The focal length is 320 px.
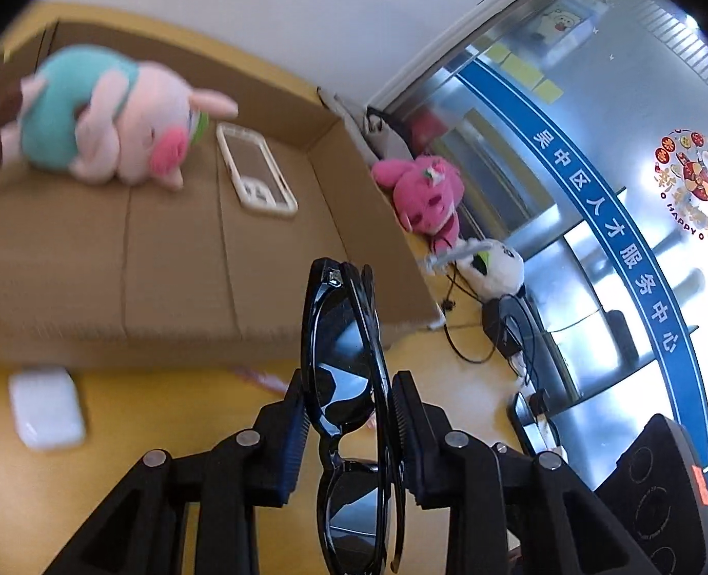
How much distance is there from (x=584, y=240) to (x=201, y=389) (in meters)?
0.839

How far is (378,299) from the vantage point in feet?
1.193

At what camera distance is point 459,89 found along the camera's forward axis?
0.882 meters

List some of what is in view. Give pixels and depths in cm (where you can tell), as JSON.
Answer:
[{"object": "pig plush", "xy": [114, 130], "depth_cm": 16.3}, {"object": "panda plush", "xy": [499, 268], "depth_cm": 63.4}, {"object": "white earbud case", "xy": [47, 414]}, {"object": "white phone case", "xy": [255, 176], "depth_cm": 35.2}, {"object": "pink pen", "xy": [260, 378], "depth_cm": 22.5}, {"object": "cardboard box", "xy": [376, 227], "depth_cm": 37.7}]

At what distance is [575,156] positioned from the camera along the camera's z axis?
2.096 ft

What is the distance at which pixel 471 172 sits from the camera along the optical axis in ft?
2.853

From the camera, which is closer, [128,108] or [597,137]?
[128,108]

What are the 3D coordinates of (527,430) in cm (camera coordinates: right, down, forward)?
(31.8, 26.0, 47.7)

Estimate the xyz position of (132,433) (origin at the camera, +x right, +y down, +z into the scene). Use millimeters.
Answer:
(-131, 86, 139)

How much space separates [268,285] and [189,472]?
0.228 meters

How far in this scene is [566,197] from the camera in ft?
2.198

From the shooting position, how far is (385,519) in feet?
0.284

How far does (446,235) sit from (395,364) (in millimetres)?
374

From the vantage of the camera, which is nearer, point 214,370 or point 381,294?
point 214,370

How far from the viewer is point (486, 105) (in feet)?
2.687

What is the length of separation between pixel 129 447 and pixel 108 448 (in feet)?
0.045

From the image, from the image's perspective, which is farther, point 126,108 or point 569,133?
point 569,133

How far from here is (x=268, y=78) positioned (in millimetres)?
610
